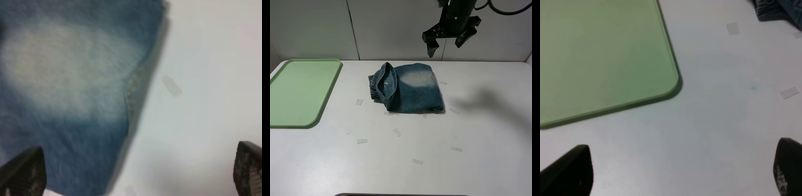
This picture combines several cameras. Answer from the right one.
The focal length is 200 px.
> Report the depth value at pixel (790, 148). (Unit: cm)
About 8.9 cm from the camera.
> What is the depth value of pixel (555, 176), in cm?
Its depth is about 7.5 cm.
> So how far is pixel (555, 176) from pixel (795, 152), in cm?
About 9.6 cm.
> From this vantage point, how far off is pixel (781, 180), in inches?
The camera is 3.8 in from pixel (781, 180).
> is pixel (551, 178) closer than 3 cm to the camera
no
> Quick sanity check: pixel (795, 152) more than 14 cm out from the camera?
no
